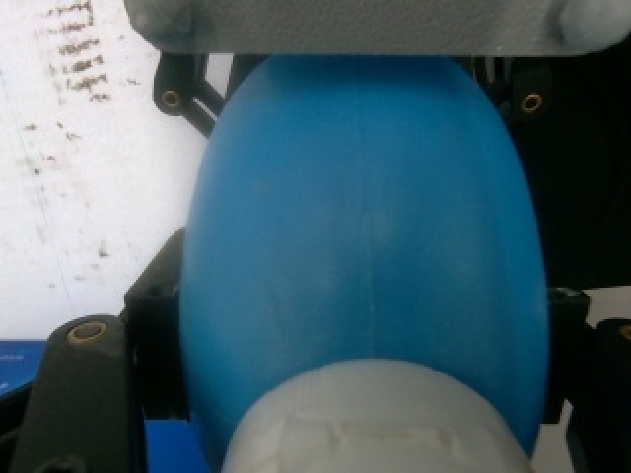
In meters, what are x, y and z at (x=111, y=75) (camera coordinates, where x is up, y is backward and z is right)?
(0.108, -0.280, -0.137)

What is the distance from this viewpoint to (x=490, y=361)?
0.216ft

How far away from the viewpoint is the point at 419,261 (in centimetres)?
6.5

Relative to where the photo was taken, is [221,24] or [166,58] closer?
[221,24]

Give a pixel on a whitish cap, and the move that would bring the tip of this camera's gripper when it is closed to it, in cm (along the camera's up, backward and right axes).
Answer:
(373,418), offset (-1.4, 6.2, 0.3)

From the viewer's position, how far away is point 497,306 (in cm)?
6.6

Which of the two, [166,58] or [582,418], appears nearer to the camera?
[582,418]

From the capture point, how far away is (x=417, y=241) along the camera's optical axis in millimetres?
65

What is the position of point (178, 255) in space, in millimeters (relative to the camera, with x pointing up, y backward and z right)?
(-4, -93, -30)

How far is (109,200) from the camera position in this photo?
0.31 meters

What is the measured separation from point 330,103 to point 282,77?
0.01m

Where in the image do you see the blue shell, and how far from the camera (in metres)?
(359, 245), 0.065 metres

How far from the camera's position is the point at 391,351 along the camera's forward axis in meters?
0.06

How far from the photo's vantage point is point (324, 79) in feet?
0.23

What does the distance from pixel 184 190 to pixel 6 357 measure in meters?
0.20

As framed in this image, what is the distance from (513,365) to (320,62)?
0.06m

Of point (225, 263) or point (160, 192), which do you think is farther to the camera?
point (160, 192)

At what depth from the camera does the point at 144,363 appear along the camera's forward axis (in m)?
0.08
